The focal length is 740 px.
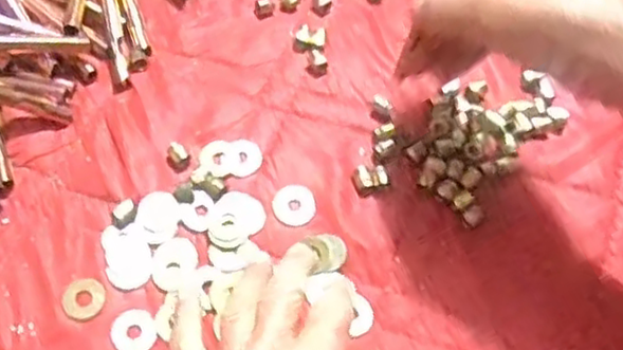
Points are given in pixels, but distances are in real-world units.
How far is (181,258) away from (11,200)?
9.9 centimetres

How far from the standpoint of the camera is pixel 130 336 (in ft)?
1.19

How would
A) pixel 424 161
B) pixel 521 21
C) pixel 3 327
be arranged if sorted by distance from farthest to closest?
pixel 424 161 > pixel 3 327 > pixel 521 21

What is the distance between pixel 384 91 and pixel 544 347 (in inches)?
6.57

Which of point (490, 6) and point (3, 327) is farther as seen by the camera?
point (3, 327)

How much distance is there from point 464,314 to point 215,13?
0.773 ft

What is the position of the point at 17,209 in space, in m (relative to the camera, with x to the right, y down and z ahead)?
(-0.157, 0.019, 0.391)

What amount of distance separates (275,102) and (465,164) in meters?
0.11

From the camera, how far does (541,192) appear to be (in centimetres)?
41.0

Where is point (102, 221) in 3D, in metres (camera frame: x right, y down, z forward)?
(-0.111, 0.025, 0.390)

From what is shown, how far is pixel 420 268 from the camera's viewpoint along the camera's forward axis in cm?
38.7

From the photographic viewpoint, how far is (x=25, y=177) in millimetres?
400

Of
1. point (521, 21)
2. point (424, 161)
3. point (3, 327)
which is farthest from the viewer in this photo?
point (424, 161)

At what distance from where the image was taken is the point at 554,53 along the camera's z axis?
30.9 centimetres

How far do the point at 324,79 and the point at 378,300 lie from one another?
139 millimetres

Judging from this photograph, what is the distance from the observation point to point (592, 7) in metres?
0.30

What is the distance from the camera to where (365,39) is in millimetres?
457

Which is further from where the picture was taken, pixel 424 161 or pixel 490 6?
pixel 424 161

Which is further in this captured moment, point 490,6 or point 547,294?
point 547,294

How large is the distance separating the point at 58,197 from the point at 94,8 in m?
0.12

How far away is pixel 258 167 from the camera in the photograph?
0.41m

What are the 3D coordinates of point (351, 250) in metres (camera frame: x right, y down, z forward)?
(0.021, 0.039, 0.387)

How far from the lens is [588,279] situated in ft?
1.27
